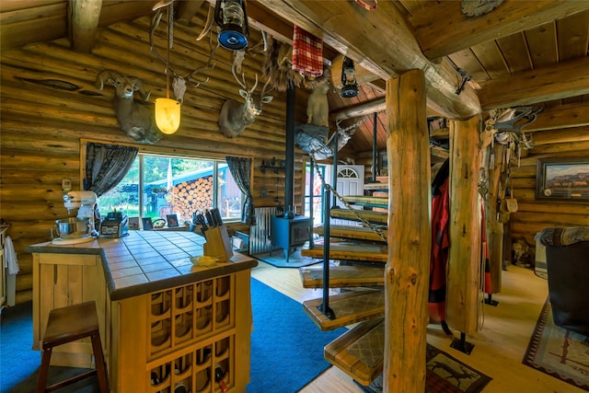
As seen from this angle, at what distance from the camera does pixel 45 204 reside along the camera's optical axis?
10.4 ft

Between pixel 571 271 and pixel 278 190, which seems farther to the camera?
pixel 278 190

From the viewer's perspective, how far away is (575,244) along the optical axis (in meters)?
2.47

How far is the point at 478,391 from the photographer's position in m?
1.86

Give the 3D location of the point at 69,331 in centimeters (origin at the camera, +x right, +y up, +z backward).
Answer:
(-138, -83, -146)

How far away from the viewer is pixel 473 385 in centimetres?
192

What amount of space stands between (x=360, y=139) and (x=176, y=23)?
5081 mm

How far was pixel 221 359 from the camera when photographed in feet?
5.32

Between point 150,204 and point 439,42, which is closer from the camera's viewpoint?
point 439,42

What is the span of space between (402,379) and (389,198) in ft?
3.75

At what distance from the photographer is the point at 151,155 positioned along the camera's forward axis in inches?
160

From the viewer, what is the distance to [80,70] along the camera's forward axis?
10.9ft

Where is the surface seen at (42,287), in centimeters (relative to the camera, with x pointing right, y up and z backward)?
(-210, -76, -199)

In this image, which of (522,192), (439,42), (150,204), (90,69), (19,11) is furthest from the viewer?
(522,192)

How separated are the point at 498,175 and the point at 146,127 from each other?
5635mm

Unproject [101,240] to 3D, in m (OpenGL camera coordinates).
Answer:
(-1.77, -0.41, -2.20)

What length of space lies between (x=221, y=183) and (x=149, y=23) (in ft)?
9.46

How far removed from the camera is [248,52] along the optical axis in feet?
15.7

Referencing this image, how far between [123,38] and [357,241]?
450 centimetres

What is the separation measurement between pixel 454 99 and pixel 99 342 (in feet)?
10.5

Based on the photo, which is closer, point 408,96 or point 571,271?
point 408,96

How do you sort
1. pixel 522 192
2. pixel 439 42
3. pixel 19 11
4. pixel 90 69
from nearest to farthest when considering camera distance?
pixel 439 42 → pixel 19 11 → pixel 90 69 → pixel 522 192

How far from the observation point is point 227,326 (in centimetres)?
165
